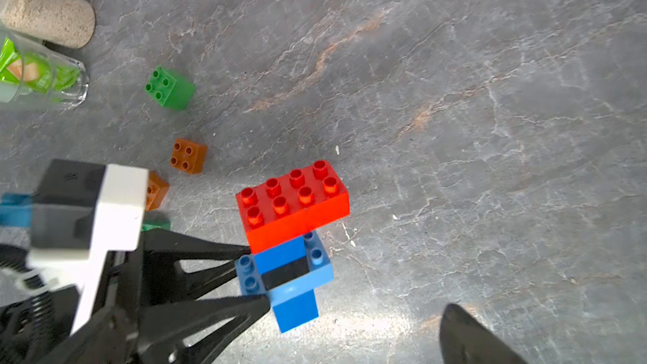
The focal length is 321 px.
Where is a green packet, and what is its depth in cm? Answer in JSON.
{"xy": [27, 75], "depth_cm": 35.2}
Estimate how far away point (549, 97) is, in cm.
27.9
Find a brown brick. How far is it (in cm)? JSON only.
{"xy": [190, 155], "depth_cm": 35.8}
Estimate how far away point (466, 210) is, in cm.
29.7
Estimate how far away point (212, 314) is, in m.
0.19
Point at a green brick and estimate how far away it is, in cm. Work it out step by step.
Pixel: (170, 88)
Endpoints: (162, 105), (177, 74)
Size in the image = sqrt((177 - 162)^2 + (105 - 74)^2) = 34 px
True size ≈ 3.7 cm
Distance from the camera = focal length * true size / size in the image = 321 * 3.7 / 34 = 34.9 cm
